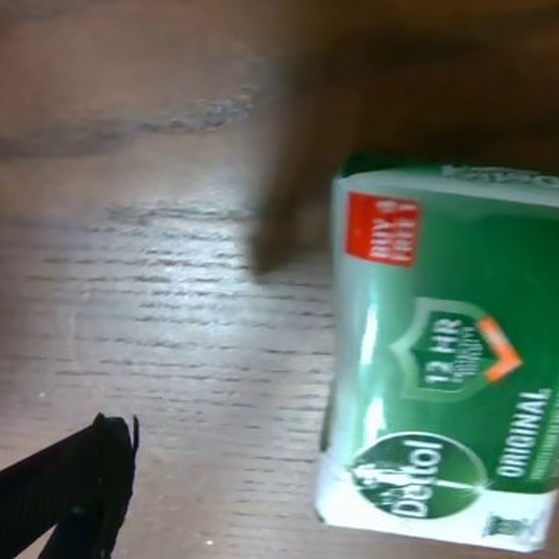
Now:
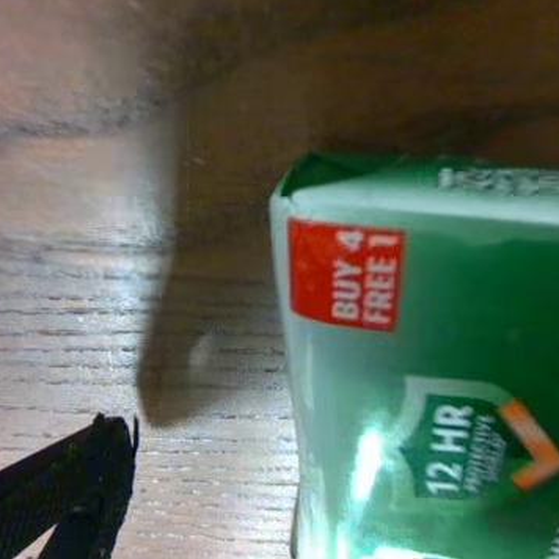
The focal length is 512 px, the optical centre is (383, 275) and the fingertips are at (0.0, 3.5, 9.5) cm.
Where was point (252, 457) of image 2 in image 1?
[289, 386]
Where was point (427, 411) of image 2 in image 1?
[430, 323]
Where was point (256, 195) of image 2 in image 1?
[315, 180]
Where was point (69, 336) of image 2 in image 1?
[159, 282]
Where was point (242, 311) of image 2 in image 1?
[296, 266]
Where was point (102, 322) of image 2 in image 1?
[186, 272]
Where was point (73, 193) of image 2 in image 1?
[177, 174]
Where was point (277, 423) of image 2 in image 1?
[310, 357]
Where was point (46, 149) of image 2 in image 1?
[162, 142]
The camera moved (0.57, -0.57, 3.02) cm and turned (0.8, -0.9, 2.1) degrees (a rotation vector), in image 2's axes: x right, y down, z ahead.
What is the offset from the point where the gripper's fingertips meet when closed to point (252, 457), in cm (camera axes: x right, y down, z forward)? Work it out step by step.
In image 1: (289, 386)
Lens distortion: small
Corrected for the turn = (289, 386) rotated by (-0.8, 0.9, -2.1) degrees = (301, 396)
Parallax in y = 396 - 457 = -61 px
Pixels from centre = 396 - 275 = 121 px
Depth = (focal length × move down - pixels from centre × move ahead) / parallax = (512 × (-0.57) - 121 × 3.02) / (-61) = (-291.84 - 365.42) / (-61) = -657.26 / (-61) = 10.8 cm
Right of the camera = (x - centre x) × depth / focal length = (252 - 383) × 10.8 / 512 = -2.8 cm
Down from the camera = (y - centre y) × depth / focal length = (457 - 275) × 10.8 / 512 = 3.8 cm
From the fingertips = (right, down, depth) - fingertips = (-2.8, 3.8, 10.8) - (0.0, 3.5, 9.5) = (-2.8, 0.3, 1.3) cm
Between the fingers? maybe
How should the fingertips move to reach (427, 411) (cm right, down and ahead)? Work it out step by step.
In image 1: (430, 323)
Lens distortion: small
Corrected for the turn = (430, 323) rotated by (-0.8, 0.9, -2.1) degrees = (440, 328)
Parallax in y = 328 - 411 = -83 px
Pixels from centre = 328 - 275 = 53 px
Depth = (focal length × move down - pixels from centre × move ahead) / parallax = (512 × (-0.57) - 53 × 3.02) / (-83) = (-291.84 - 160.06) / (-83) = -451.9 / (-83) = 5.4 cm
Right of the camera = (x - centre x) × depth / focal length = (427 - 383) × 5.4 / 512 = 0.5 cm
Down from the camera = (y - centre y) × depth / focal length = (411 - 275) × 5.4 / 512 = 1.4 cm
From the fingertips = (right, down, depth) - fingertips = (0.5, 1.4, 5.4) - (0.0, 3.5, 9.5) = (0.5, -2.1, -4.1) cm
Between the fingers? no
